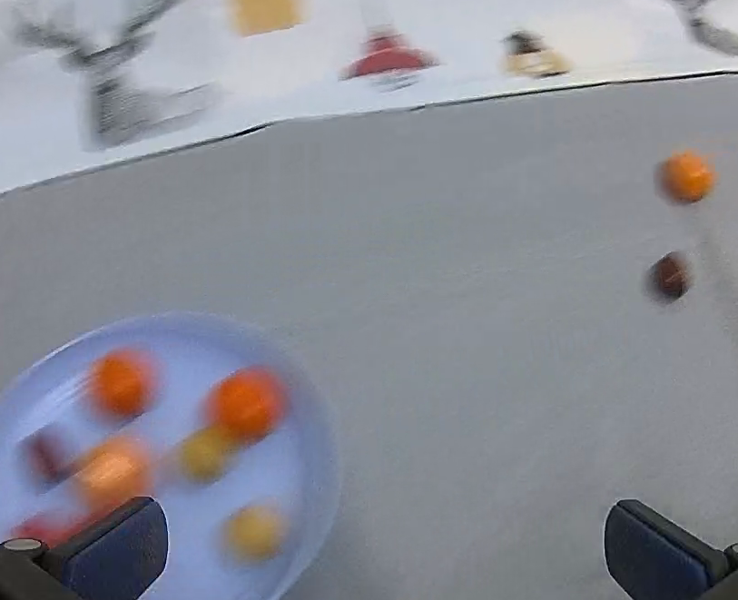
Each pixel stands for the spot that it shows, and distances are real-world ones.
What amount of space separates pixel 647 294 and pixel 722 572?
352mm

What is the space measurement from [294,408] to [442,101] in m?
0.337

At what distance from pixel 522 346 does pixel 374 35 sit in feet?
1.174

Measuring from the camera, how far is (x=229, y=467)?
1.095ft

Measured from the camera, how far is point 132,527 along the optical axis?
121 millimetres

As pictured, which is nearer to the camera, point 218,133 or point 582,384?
point 582,384

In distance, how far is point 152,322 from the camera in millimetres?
378

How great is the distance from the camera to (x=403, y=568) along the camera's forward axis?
11.78 inches

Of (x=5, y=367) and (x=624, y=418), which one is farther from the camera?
(x=5, y=367)

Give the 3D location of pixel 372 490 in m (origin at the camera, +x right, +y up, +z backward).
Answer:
(0.001, -0.095, -0.329)

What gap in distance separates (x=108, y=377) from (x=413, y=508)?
0.177 metres

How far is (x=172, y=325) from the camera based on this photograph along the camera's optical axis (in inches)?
14.89

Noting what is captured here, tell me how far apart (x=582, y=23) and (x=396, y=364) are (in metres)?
0.454

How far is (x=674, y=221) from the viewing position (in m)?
0.461

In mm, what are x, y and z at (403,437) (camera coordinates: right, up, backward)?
(18, -72, -350)

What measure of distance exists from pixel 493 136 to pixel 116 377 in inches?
13.64

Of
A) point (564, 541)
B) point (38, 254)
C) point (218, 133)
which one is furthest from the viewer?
point (218, 133)

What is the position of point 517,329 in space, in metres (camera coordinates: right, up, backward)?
(0.089, -0.017, -0.398)

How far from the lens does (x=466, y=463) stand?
33.7 cm

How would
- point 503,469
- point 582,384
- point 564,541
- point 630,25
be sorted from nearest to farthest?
point 564,541, point 503,469, point 582,384, point 630,25

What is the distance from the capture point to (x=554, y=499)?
32.0cm

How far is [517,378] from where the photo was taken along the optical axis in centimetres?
37.3

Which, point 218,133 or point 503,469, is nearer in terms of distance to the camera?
point 503,469
